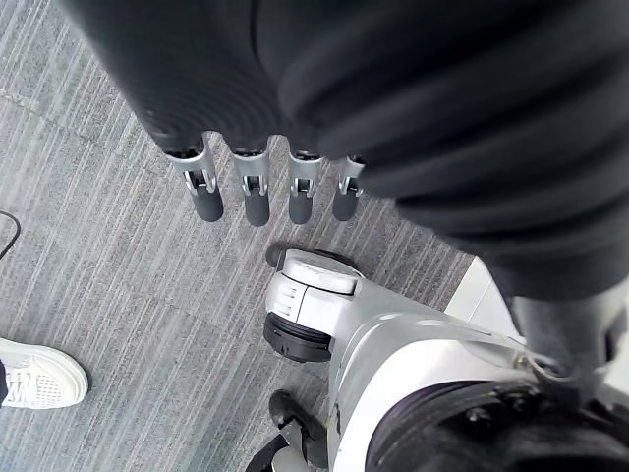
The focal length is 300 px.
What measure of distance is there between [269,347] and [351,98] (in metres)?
0.614

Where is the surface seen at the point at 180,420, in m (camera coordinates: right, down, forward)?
(-0.302, 0.369, 0.626)

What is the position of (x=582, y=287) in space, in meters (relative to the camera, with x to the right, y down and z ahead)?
(0.066, 0.011, 0.076)

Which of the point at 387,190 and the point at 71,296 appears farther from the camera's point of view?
the point at 71,296

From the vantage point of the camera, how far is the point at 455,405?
10.4cm

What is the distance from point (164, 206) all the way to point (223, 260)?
0.485 ft

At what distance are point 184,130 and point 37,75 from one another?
69.8cm

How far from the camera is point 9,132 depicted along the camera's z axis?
0.533 m

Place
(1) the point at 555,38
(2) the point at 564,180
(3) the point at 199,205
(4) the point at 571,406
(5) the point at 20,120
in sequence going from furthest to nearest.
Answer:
(5) the point at 20,120, (3) the point at 199,205, (4) the point at 571,406, (2) the point at 564,180, (1) the point at 555,38

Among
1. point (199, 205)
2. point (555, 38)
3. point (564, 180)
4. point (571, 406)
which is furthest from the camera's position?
point (199, 205)

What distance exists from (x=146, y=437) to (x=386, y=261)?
62.4 centimetres

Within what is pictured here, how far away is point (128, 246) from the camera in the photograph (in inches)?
22.54

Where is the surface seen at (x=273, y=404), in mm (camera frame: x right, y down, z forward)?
(-103, 327, 610)

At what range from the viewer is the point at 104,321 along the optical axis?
1.937 ft

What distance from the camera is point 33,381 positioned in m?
0.548

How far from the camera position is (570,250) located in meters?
0.073

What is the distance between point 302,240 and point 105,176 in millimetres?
383

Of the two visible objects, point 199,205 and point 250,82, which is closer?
point 250,82

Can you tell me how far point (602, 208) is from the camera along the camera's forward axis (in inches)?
2.74

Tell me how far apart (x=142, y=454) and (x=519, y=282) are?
0.829m

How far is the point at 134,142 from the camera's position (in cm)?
54.9

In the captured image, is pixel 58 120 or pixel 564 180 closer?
pixel 564 180

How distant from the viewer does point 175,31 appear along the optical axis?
56mm
